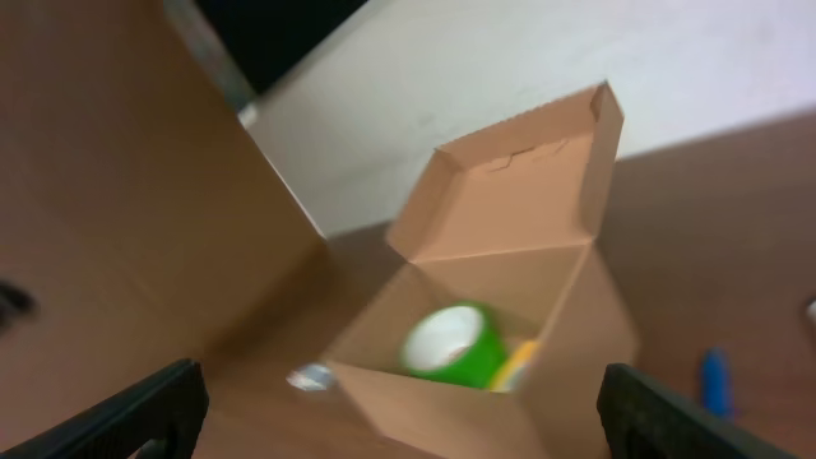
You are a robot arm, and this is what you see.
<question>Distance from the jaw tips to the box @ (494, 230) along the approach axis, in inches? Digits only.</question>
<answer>10.8</answer>
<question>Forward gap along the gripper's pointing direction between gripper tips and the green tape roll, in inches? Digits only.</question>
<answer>9.8</answer>
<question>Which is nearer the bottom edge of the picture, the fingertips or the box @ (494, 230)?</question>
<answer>the fingertips</answer>
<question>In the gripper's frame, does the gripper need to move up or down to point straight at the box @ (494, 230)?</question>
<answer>down</answer>
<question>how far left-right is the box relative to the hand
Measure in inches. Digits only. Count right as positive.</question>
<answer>3.2</answer>
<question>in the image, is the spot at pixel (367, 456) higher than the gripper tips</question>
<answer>no</answer>
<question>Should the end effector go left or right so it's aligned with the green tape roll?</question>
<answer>right</answer>
